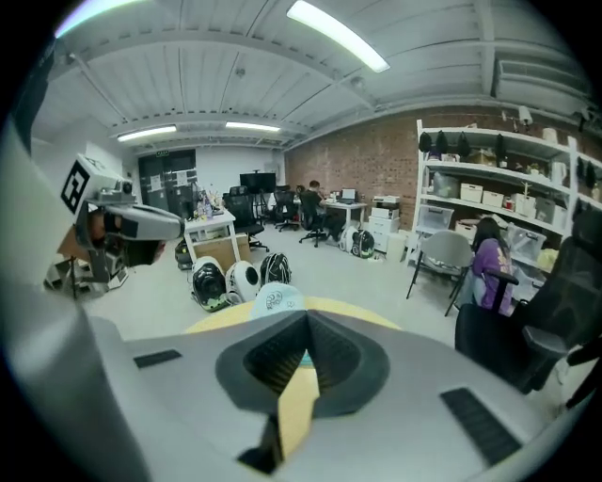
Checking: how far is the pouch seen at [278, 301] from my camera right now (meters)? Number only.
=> 0.33
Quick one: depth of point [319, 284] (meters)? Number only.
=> 1.64
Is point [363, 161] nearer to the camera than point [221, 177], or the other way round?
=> point [363, 161]
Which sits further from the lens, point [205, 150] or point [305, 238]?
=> point [205, 150]
